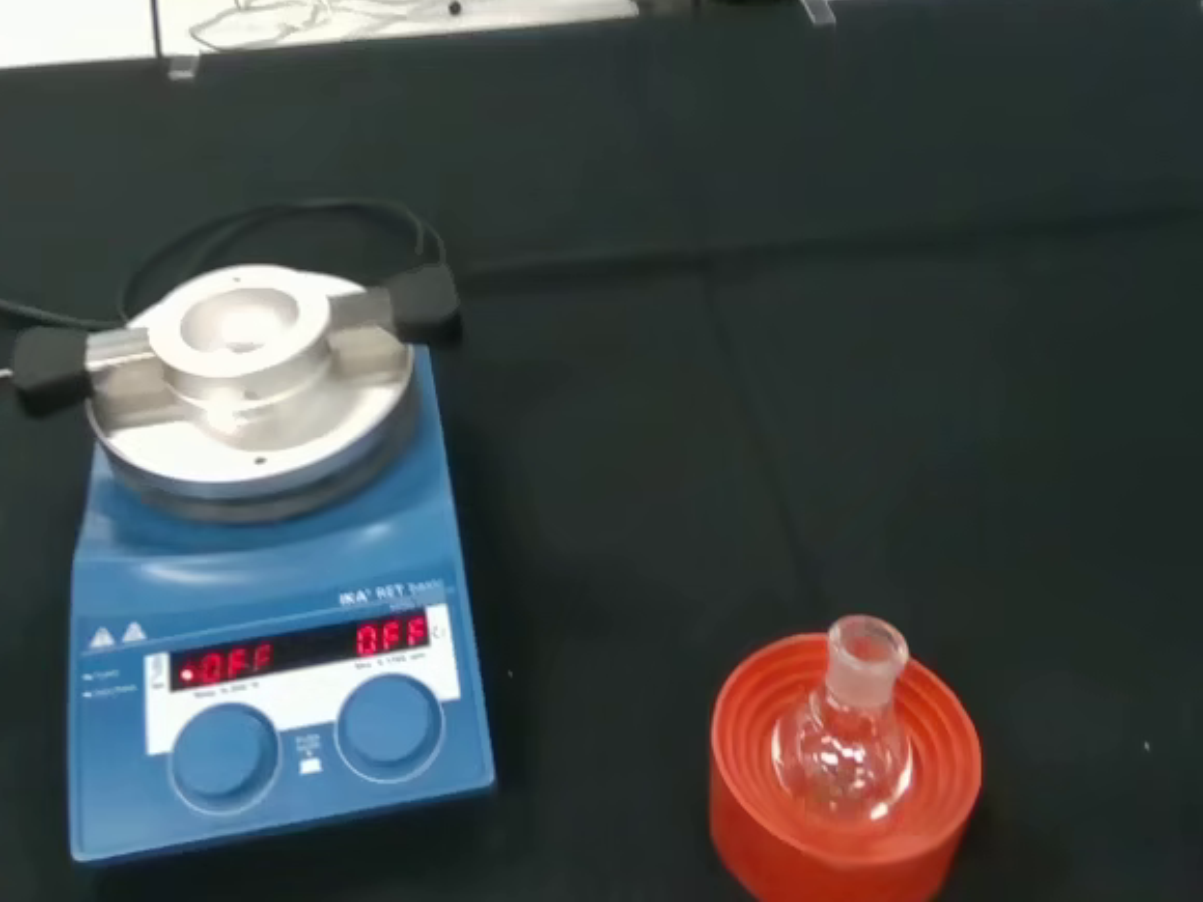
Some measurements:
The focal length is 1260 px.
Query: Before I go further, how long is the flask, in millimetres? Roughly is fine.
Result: 77 mm
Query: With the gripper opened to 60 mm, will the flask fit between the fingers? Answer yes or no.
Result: Yes
